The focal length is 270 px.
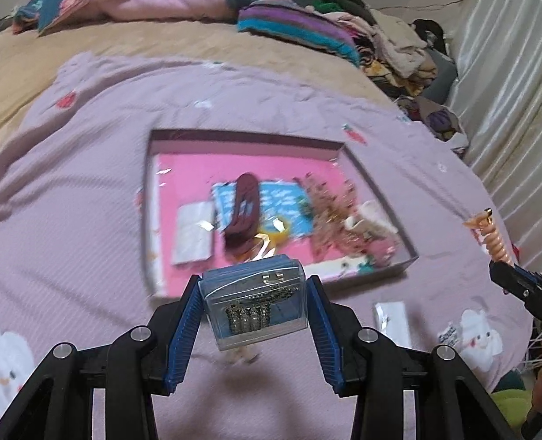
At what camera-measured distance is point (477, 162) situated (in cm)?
131.1

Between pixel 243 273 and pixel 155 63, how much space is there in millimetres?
565

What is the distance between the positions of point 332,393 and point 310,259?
144mm

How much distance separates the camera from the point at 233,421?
0.171 meters

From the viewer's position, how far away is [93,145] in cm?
29.1

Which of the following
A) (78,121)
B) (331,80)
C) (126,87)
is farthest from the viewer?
(331,80)

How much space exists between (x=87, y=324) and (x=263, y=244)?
0.184 m

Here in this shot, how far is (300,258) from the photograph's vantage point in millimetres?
292

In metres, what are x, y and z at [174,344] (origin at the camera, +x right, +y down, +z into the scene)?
(-0.029, 0.038, 0.073)

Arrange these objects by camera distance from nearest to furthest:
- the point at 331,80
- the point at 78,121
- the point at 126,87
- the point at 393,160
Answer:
the point at 78,121
the point at 126,87
the point at 393,160
the point at 331,80

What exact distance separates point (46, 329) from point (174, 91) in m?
0.427

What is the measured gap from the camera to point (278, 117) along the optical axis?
1.565 feet

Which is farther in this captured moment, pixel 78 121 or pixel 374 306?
pixel 78 121

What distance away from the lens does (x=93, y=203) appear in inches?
9.81

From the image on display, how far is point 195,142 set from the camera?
34.2cm

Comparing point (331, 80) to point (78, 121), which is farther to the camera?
point (331, 80)

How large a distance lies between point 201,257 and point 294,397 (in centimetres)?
15.1

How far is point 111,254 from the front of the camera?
0.226 m

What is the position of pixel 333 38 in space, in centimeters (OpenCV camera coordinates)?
(30.2, -83.9, 103.8)

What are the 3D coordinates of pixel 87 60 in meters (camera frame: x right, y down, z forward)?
(-0.403, -0.358, 0.424)

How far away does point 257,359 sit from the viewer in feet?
0.696

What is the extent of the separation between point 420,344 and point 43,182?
1.599 feet

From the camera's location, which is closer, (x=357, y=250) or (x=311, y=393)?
(x=311, y=393)
